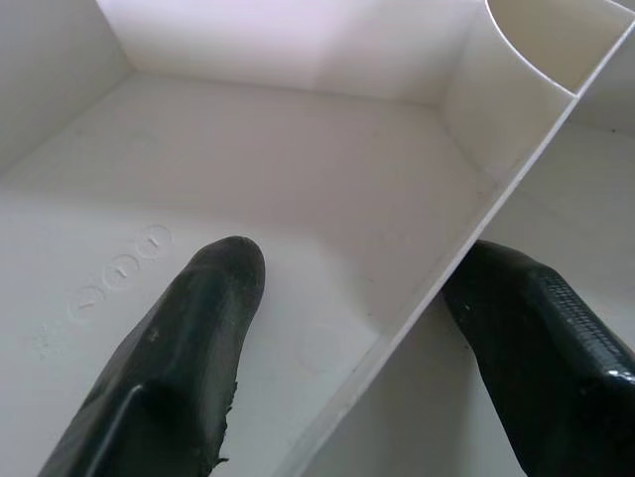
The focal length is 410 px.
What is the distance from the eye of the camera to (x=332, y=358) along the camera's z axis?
0.303 feet

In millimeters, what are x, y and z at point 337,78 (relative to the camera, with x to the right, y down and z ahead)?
(6, -58, 147)

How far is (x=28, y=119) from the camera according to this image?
149 millimetres

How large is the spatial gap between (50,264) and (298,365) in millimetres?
76

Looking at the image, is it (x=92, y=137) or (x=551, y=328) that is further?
(x=92, y=137)

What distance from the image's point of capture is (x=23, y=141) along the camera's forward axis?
0.15 meters

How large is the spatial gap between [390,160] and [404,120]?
0.78 inches

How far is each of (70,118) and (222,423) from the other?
146 millimetres

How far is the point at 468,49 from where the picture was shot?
12.3 cm

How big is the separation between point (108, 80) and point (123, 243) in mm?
97

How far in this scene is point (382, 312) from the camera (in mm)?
98

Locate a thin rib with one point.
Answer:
(437, 278)

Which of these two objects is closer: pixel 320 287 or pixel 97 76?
pixel 320 287

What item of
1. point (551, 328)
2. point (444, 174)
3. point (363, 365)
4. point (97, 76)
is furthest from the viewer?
point (97, 76)

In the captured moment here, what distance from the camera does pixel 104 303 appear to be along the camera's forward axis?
0.11 m

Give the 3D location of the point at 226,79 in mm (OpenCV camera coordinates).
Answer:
(-39, -65, 165)

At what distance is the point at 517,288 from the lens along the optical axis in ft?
0.23

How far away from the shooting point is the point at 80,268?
4.39 inches
